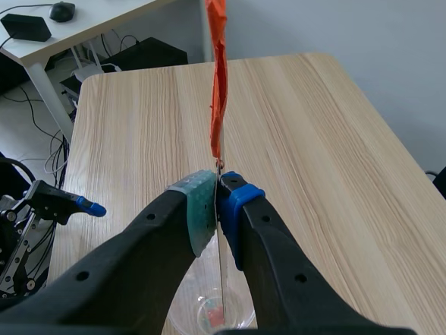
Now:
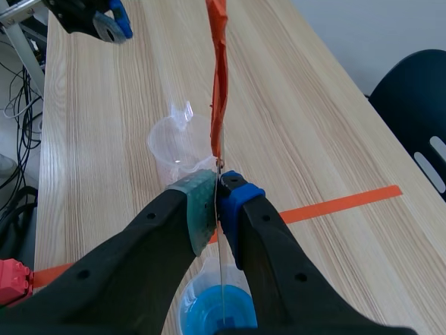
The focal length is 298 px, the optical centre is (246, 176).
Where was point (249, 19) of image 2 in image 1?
[290, 89]
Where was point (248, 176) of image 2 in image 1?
hidden
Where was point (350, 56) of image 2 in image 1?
[403, 113]
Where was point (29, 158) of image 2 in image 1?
hidden
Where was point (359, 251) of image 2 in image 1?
out of view
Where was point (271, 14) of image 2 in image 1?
[316, 80]
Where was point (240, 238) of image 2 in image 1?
on the gripper
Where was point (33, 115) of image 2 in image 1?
hidden
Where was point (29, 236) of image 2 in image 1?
out of view
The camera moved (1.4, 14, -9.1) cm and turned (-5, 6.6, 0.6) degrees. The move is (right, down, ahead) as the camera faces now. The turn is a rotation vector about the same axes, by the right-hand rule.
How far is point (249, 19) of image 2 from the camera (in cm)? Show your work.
Same point in image 1: (290, 89)
Lens distortion: small
Corrected for the turn = (290, 89) rotated by (5, -6.6, -0.6) degrees = (255, 61)
Shift in y = 61 - 19 = 42 px
Pixels from centre = 61 - 176 = -115 px
Depth = (focal length · move down - pixels from centre · move ahead) / shift = (298 · 14 - (-115) · (-9.1)) / 42 = (4172 - 1046.5) / 42 = 3125.5 / 42 = 74.4 cm
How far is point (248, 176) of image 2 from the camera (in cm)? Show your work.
Same point in image 1: hidden, so can't triangulate
Depth ≈ 46.9 cm
